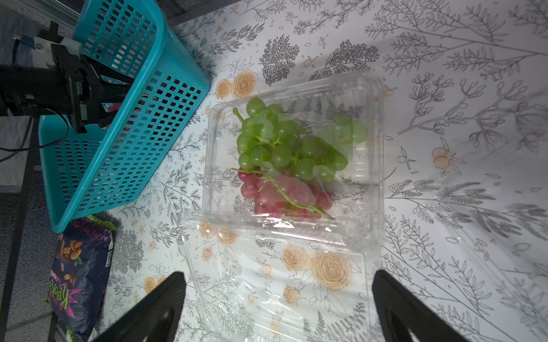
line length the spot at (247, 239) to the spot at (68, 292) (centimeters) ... 43.1
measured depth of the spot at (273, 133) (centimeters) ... 17.6
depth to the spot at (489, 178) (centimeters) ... 15.2
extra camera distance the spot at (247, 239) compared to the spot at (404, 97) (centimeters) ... 7.0
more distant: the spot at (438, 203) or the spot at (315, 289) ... spot at (315, 289)
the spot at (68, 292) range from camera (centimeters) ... 38.8
